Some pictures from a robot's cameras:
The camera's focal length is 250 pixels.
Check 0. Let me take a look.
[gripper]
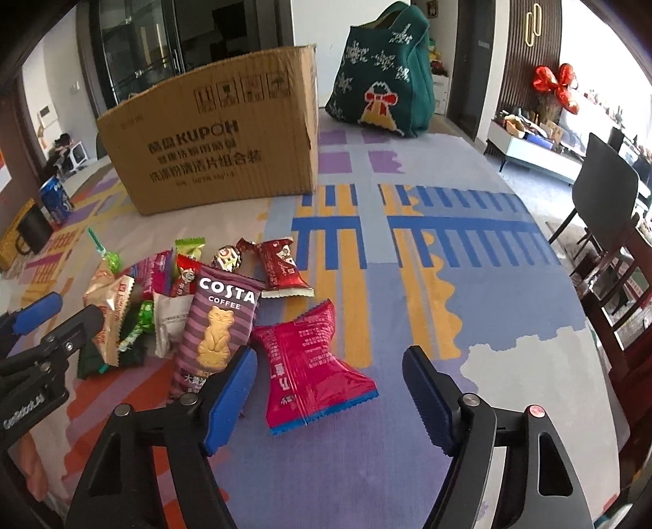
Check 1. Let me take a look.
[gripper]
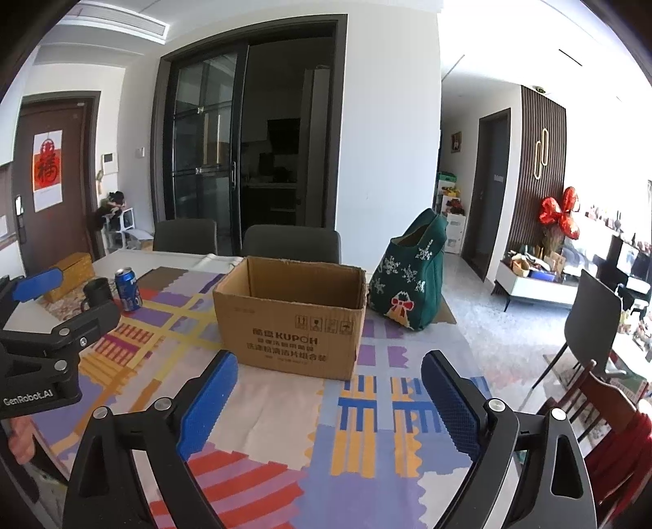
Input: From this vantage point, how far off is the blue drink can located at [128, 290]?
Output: Depth: 47.1 centimetres.
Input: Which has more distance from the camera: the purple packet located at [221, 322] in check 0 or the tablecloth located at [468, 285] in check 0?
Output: The tablecloth is farther.
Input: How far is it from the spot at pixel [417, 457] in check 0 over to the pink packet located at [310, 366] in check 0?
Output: They're about 8.0 centimetres apart.
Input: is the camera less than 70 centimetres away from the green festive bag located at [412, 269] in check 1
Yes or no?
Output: yes
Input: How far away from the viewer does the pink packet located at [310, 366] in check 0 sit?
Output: Roughly 11.1 centimetres.
